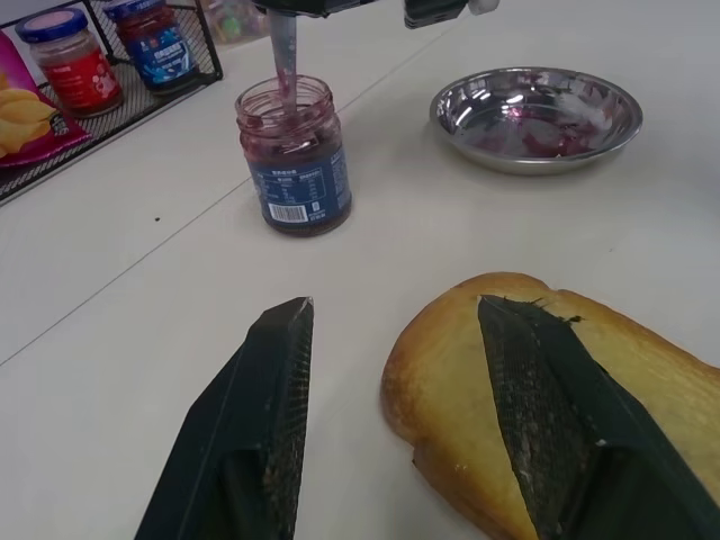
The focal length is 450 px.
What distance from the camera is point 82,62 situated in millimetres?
400

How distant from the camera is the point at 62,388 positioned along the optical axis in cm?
21.5

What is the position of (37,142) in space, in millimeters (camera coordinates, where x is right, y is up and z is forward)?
(-266, 109, 365)

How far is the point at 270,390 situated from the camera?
2.63 inches

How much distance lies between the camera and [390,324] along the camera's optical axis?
0.22 m

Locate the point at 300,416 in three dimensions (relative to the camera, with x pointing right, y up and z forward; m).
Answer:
(-0.011, -0.027, 0.085)

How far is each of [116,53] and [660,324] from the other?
1.996ft

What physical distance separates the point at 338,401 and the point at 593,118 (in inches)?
10.74

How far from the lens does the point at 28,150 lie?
14.27 inches

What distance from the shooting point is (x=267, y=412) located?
6.4 cm

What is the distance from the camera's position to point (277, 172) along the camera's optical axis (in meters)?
0.24

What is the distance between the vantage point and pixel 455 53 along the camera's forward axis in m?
0.45

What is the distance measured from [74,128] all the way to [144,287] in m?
0.23

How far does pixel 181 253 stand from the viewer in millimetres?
277

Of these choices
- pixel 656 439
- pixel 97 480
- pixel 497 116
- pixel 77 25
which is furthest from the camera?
pixel 77 25

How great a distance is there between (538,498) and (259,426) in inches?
1.98

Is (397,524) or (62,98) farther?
(62,98)

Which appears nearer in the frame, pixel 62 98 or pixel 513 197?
pixel 513 197

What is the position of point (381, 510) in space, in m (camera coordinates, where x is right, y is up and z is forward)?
(0.008, -0.087, 0.163)

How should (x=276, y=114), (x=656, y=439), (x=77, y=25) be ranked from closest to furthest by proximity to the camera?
(x=656, y=439)
(x=276, y=114)
(x=77, y=25)

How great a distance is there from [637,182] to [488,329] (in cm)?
24.0

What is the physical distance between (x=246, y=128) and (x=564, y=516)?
214 millimetres

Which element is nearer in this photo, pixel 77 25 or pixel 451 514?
pixel 451 514
